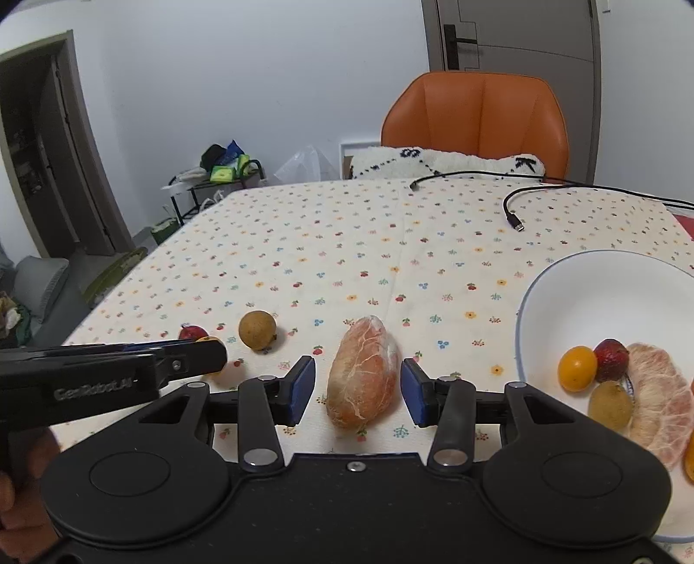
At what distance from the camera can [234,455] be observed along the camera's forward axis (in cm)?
14.6

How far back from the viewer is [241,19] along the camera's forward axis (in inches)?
47.99

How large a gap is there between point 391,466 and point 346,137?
5.651ft

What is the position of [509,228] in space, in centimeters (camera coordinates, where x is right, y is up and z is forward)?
(15.5, 5.9, 29.9)

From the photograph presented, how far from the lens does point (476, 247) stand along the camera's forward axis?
0.915 feet

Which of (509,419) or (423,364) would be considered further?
(423,364)

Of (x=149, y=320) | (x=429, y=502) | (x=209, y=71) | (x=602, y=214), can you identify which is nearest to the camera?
(x=429, y=502)

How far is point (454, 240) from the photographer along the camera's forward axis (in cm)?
29.3

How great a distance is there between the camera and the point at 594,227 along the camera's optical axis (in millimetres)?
278

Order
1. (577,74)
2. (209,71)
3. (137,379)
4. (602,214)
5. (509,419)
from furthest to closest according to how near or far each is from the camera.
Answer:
1. (209,71)
2. (577,74)
3. (602,214)
4. (137,379)
5. (509,419)

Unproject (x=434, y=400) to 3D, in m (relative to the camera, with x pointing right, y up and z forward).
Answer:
(0.025, -0.036, 0.096)

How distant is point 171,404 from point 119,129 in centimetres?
272.6

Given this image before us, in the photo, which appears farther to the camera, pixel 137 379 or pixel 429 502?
pixel 137 379

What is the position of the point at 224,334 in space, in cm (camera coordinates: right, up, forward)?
(-10.0, -3.6, 23.0)

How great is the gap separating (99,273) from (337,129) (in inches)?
85.03

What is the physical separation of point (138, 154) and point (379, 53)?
1.853 meters

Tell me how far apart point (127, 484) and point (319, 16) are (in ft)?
5.855

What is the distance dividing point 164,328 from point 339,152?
1.571 m

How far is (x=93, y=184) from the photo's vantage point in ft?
6.093

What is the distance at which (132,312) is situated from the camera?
10.65 inches

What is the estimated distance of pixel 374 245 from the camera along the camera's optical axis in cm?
30.2

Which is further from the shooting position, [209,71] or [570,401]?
[209,71]

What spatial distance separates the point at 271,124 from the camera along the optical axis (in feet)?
5.252
